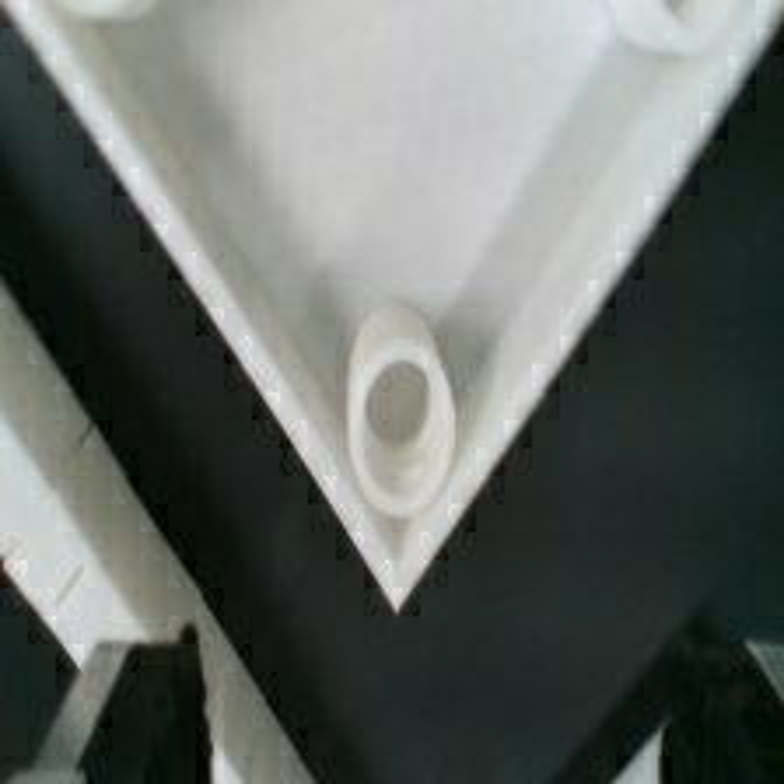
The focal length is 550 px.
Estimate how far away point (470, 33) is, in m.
0.177
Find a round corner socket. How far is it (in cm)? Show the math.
Position in the image: (397, 477)
Endpoints: (348, 411), (453, 411)
Size in pixels = 453 − 348 = 105 px
Actual size ≈ 3.3 cm
Depth = focal length × actual size / size in pixels = 550 × 3.3 / 105 = 17.3 cm
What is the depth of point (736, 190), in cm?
19.6
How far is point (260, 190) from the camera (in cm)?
17.9
